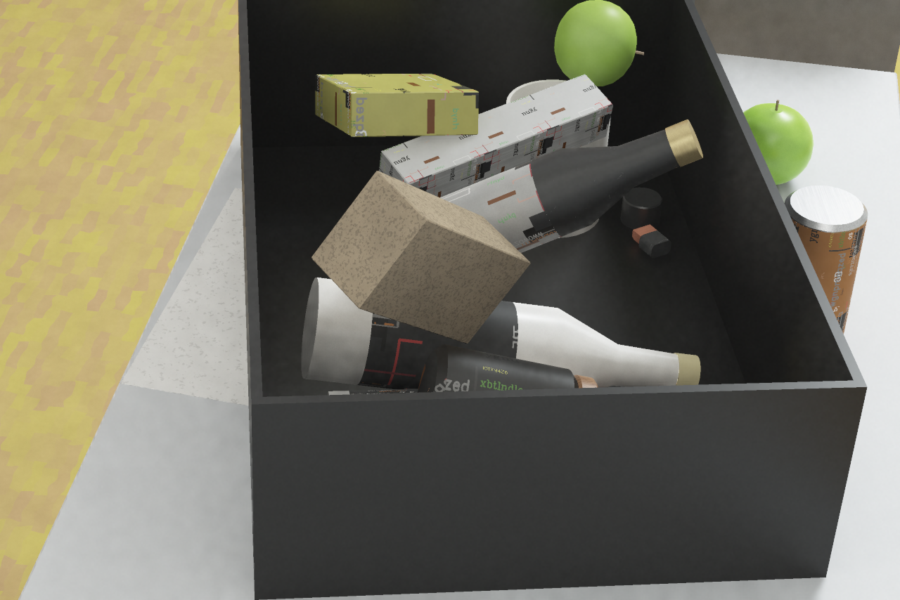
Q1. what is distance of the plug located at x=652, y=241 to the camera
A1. 1.67 meters.

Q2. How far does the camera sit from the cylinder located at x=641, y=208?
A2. 1.69 meters.

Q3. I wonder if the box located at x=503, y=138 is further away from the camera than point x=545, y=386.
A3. Yes.

